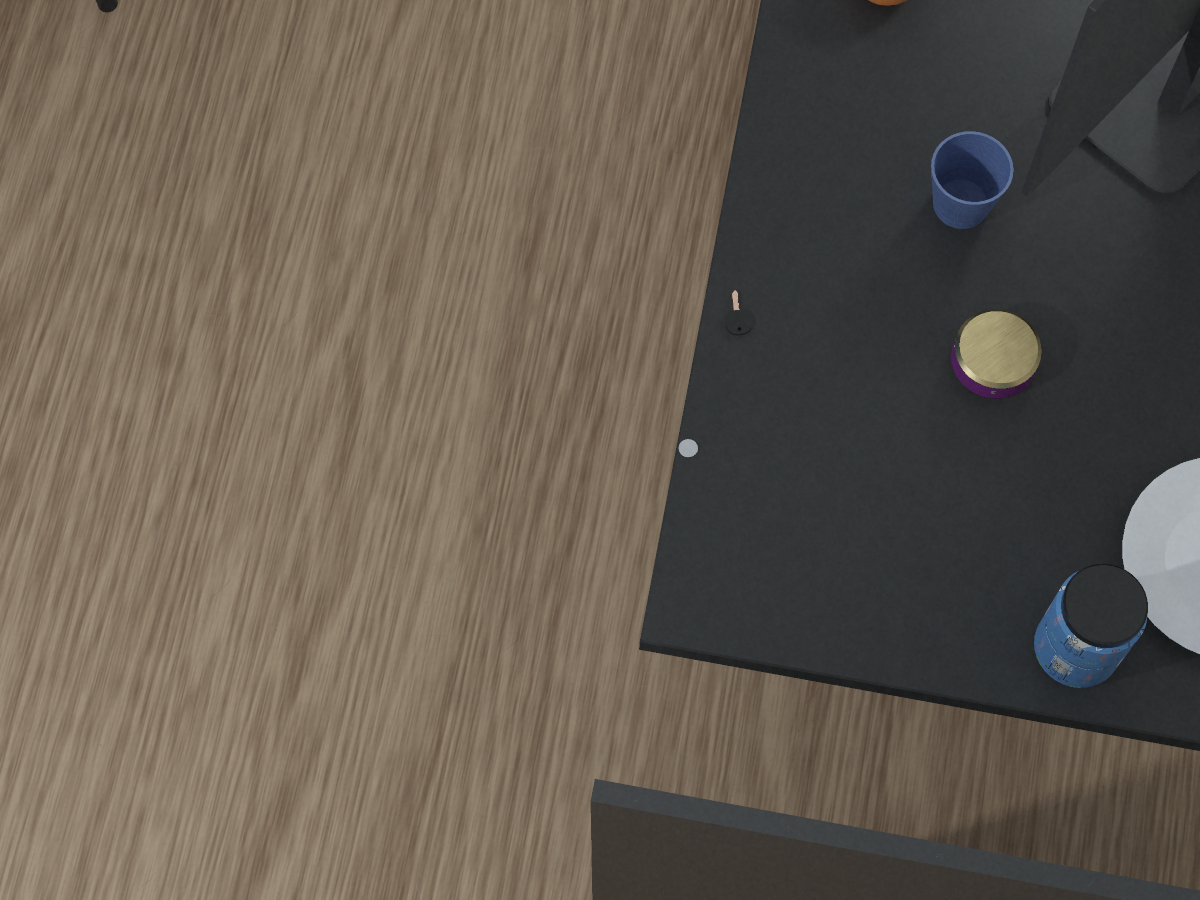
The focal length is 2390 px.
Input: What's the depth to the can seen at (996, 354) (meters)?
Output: 2.3 m
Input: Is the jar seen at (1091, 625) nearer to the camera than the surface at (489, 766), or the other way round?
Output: the jar seen at (1091, 625)
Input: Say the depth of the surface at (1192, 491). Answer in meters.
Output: 2.3 m
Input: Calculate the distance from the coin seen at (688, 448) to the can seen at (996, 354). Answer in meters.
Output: 0.3 m
